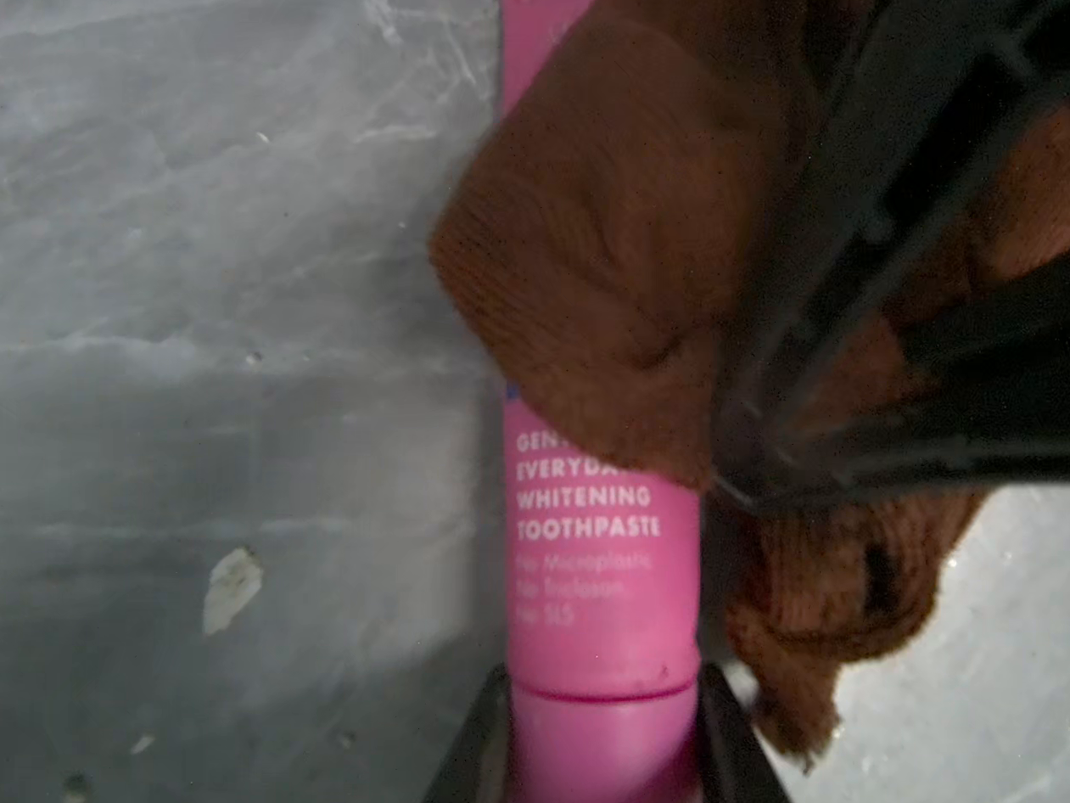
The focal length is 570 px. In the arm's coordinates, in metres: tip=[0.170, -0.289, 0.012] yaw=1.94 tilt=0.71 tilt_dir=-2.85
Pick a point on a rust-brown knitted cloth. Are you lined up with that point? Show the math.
Rust-brown knitted cloth: pixel (620, 228)
Going straight down, the gripper lands at: (621, 691)
Error right in the picture ~ -0.001 m
Error up in the picture ~ 0.066 m
Picture right, in the arm's axes = (cos(yaw), sin(yaw)) = (cos(1.94), sin(1.94)) = (-0.361, 0.933)
Picture up, in the arm's axes = (-sin(yaw), cos(yaw)) = (-0.933, -0.361)
Move = error right * picture right + error up * picture up = -0.001 * (-0.361, 0.933) + 0.066 * (-0.933, -0.361) = (-0.061, -0.025) m
New position = tip + move = (0.170, -0.289) + (-0.061, -0.025) = (0.109, -0.314) m
Distance to move = sqrt((-0.061)**2 + (-0.025)**2) = 0.066 m
Lined up (within 0.02 m)? 0.066 >= 0.02, so no
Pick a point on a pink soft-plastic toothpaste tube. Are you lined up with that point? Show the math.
Pink soft-plastic toothpaste tube: pixel (592, 581)
Going straight down, the gripper lands at: (621, 691)
Error right in the picture ~ -0.006 m
Error up in the picture ~ 0.018 m
Picture right, in the arm's axes = (cos(yaw), sin(yaw)) = (cos(1.94), sin(1.94)) = (-0.361, 0.933)
Picture up, in the arm's axes = (-sin(yaw), cos(yaw)) = (-0.933, -0.361)
Move = error right * picture right + error up * picture up = -0.006 * (-0.361, 0.933) + 0.018 * (-0.933, -0.361) = (-0.015, -0.012) m
New position = tip + move = (0.170, -0.289) + (-0.015, -0.012) = (0.155, -0.301) m
Distance to move = sqrt((-0.015)**2 + (-0.012)**2) = 0.019 m
Lined up (within 0.02 m)? 0.019 < 0.02, so yes
